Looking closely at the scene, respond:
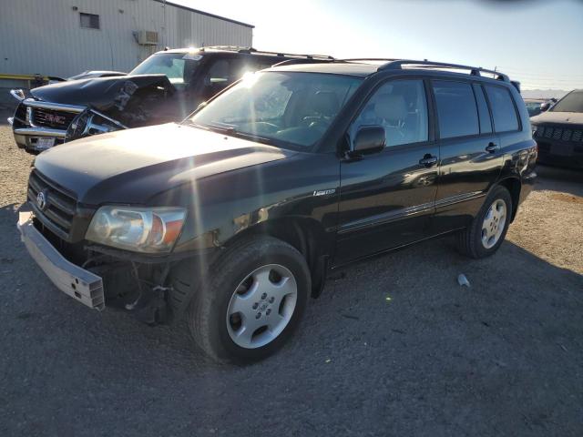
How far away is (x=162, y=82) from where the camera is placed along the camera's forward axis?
6582 mm

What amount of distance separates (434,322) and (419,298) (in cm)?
42

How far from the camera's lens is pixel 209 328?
2.61 m

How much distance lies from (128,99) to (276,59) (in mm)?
2609

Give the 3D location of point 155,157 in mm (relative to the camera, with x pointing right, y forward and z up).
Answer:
(-833, 2842, 371)

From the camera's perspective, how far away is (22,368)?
269 cm

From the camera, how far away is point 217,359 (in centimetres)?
275

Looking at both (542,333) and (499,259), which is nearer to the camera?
(542,333)

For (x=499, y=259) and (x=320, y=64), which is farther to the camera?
(x=499, y=259)

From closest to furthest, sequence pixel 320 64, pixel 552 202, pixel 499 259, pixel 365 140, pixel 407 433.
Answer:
1. pixel 407 433
2. pixel 365 140
3. pixel 320 64
4. pixel 499 259
5. pixel 552 202

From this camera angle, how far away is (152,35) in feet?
72.1

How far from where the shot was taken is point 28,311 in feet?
10.7

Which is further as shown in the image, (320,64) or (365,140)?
(320,64)

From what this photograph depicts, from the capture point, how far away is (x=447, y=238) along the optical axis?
211 inches

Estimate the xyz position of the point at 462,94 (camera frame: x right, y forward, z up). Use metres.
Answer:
(1.57, 4.27, 1.14)

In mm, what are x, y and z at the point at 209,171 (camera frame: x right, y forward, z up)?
(-473, 2662, 269)

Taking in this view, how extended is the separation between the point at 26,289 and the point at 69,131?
245cm

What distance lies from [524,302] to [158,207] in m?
3.29

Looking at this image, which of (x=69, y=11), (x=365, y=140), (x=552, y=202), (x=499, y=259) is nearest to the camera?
(x=365, y=140)

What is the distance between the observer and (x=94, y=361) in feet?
9.22

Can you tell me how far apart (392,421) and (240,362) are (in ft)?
3.11

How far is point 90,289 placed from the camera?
2.37m

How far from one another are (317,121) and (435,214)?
56.3 inches
